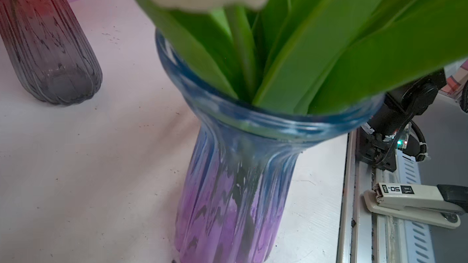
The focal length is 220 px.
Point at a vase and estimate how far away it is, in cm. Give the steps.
Location: (51, 55)
Edges: (4, 43), (73, 13)
Apparent span = sqrt((73 - 4)^2 + (43 - 13)^2) = 75 px
Physical span ≈ 9.5 cm
Distance from the camera = focal length * physical span / apparent span = 220 * 9.5 / 75 = 27.9 cm
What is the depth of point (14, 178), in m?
0.257
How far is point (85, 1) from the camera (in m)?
0.551
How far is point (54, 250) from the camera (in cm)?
22.2
